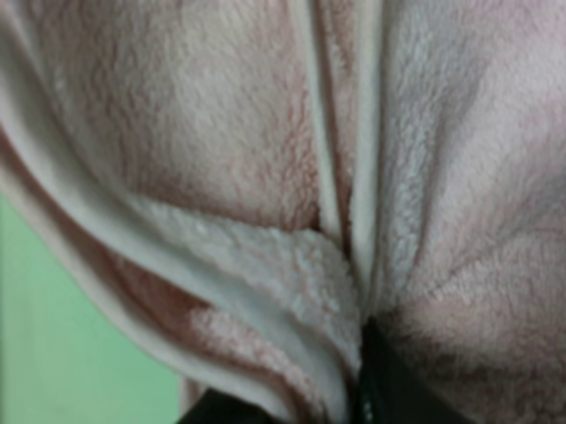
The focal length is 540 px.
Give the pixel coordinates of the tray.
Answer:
(44, 354)

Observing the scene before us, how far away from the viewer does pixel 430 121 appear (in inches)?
4.80

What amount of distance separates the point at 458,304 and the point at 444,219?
20mm

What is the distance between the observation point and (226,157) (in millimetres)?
117

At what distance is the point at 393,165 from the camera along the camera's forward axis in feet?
0.40

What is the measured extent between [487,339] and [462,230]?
0.03m

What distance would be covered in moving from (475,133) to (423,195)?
0.02 metres

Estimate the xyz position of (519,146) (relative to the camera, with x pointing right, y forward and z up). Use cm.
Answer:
(5.5, 12.6, 1.4)

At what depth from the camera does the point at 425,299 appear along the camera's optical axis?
124mm

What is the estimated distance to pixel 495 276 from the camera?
125 millimetres

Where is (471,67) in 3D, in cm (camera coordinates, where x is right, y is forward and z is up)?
(4.4, 12.5, 3.2)

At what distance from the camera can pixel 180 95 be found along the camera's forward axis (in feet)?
0.38

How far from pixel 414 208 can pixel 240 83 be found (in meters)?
0.05

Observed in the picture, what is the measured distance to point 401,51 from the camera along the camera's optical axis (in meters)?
0.12

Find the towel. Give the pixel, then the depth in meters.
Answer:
[222,159], 0.117 meters

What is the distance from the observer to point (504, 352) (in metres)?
0.12
